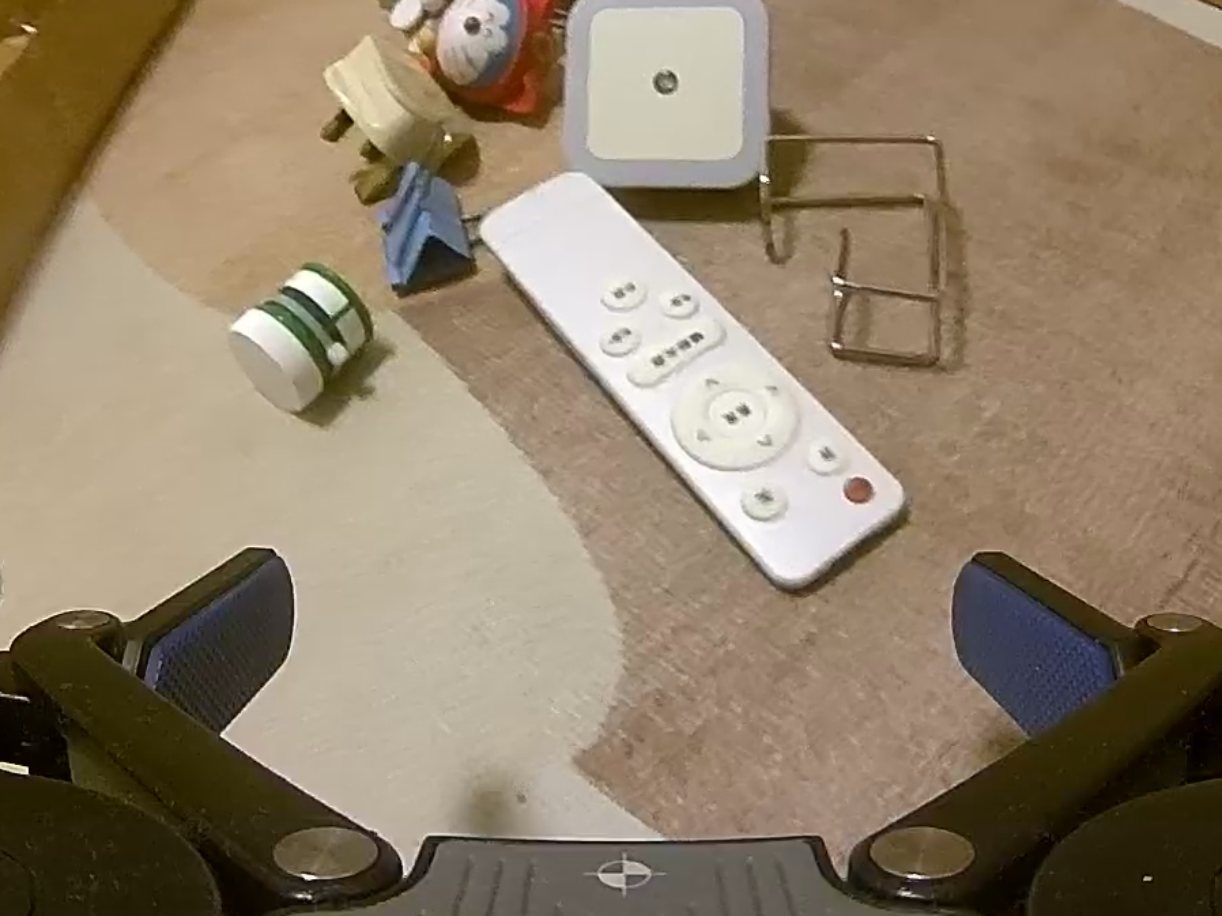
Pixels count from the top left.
If a tracker's offset is estimated x minus true x (rightward positive), and it put the estimate on the plug adapter when the truth was the white remote, is the offset positive or negative?
1. negative 2. positive
1
If you slide a card upward over the picture from the bottom, which of the square night light or the blue binder clip disappears sooner?
1. the square night light 2. the blue binder clip
2
If this picture were projected onto a screen, which side would the blue binder clip be on for the audience in front: right or left?
1. right 2. left
2
If you stood where the camera is, facing the same way, which way, right or left, would you turn your head to look straight at the white-green jar?
1. left 2. right
1
Which side edge, left or right, could the white-green jar reach only after the longer sideways trip?
1. left 2. right
2
